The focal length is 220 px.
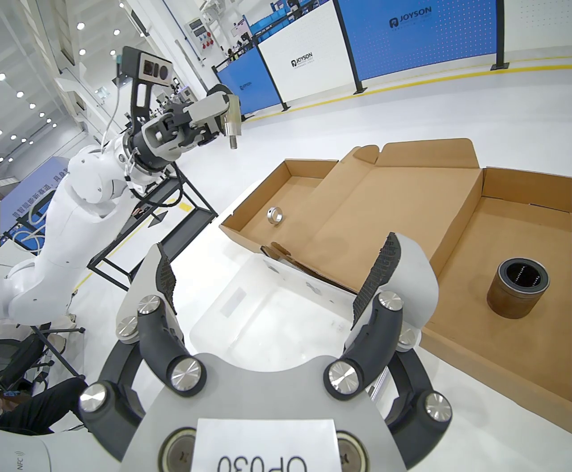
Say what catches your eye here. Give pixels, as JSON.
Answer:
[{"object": "clear tray", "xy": [232, 298]}, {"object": "dark cylindrical bearing", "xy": [516, 288]}, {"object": "silver ring", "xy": [272, 216]}]

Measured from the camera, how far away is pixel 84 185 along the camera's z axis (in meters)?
0.318

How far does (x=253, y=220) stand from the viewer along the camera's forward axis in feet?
2.266

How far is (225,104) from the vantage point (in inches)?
9.72

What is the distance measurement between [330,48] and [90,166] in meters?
3.275

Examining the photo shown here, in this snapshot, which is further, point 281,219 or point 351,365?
point 281,219

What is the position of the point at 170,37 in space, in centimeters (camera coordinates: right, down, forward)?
(-154.6, -295.5, 310.6)

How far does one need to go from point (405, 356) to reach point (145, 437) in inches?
3.38

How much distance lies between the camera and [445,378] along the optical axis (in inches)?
10.00

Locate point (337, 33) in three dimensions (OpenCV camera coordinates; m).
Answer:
(0.765, -2.317, 2.360)

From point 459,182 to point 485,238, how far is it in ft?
0.344

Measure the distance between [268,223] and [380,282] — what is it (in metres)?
0.564

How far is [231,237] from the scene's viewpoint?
2.112 ft

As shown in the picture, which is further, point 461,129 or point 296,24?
point 296,24

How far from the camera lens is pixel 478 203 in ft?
1.211

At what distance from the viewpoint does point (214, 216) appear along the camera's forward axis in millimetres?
1585

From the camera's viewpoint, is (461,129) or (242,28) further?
(242,28)

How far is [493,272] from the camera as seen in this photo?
299mm
